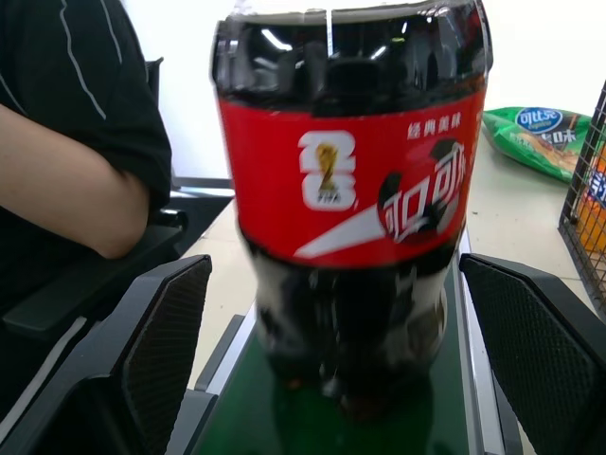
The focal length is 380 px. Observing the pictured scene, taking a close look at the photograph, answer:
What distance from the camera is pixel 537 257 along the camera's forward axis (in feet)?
0.93

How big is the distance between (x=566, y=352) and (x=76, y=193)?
0.44m

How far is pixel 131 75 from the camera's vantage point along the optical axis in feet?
1.44

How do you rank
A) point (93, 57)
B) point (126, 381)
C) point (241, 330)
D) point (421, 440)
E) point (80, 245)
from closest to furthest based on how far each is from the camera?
1. point (126, 381)
2. point (421, 440)
3. point (241, 330)
4. point (93, 57)
5. point (80, 245)

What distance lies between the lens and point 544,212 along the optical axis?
1.077 feet

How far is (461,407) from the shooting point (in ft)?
0.38

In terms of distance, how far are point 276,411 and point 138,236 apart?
41.8 cm

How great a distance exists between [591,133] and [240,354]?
0.30m

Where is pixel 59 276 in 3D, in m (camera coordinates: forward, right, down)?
(0.446, -0.290, 0.057)

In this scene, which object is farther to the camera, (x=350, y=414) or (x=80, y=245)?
(x=80, y=245)

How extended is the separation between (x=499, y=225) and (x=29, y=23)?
492mm

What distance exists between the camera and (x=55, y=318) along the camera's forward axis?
0.39 metres

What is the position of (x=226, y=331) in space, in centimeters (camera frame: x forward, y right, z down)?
(15.6, -3.1, 4.3)

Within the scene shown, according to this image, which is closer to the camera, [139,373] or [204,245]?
[139,373]

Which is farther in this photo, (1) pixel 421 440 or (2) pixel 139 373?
(1) pixel 421 440

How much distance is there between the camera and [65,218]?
0.41 meters

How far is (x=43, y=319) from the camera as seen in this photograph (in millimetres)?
384

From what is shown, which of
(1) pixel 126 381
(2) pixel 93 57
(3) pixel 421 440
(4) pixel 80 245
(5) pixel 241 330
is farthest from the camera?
(4) pixel 80 245

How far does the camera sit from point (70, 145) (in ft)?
1.26

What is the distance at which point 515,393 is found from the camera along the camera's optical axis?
0.251 feet

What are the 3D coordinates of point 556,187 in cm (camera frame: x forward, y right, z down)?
(36.0, 24.8, -4.1)

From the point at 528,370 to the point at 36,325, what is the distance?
0.44 metres

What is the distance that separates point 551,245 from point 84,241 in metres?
0.48
